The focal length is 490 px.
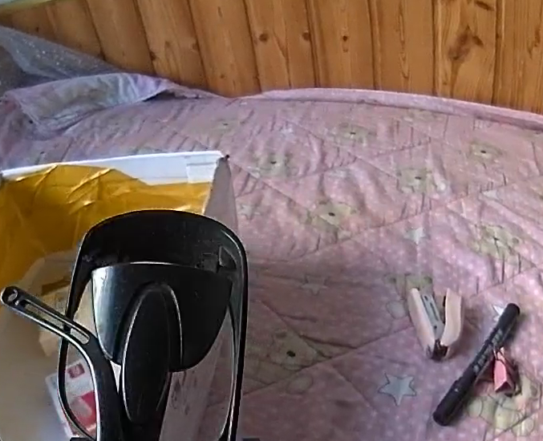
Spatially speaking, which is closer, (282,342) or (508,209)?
(282,342)

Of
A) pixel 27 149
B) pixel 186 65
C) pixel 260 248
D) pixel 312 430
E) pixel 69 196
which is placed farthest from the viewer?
pixel 186 65

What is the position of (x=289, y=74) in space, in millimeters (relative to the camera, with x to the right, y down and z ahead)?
(36, -230, 758)

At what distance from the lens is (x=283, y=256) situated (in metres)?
0.469

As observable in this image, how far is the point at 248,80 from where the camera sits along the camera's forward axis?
2.567 ft

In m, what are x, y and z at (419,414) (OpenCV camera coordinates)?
(0.110, 0.130, 0.323)

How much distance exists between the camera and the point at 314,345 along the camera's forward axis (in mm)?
381

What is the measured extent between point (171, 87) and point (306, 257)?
461 mm

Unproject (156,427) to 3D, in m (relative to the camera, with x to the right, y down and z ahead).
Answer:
(-0.024, 0.045, 0.099)

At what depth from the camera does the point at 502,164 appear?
0.584m

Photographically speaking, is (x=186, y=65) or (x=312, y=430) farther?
(x=186, y=65)

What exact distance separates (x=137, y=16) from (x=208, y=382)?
0.770m

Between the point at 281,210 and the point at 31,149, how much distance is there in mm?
445

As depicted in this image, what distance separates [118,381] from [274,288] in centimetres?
33.3

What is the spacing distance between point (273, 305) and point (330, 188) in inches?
7.34

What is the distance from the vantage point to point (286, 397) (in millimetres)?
342

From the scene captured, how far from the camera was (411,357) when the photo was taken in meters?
0.365

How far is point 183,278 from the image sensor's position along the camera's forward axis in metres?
0.120

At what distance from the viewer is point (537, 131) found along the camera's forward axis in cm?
65.6

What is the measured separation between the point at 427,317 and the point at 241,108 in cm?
47.7

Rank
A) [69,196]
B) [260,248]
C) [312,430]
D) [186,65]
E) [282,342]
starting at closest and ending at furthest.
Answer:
[312,430], [282,342], [69,196], [260,248], [186,65]

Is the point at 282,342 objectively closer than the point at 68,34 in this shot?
Yes

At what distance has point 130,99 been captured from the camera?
2.613 feet
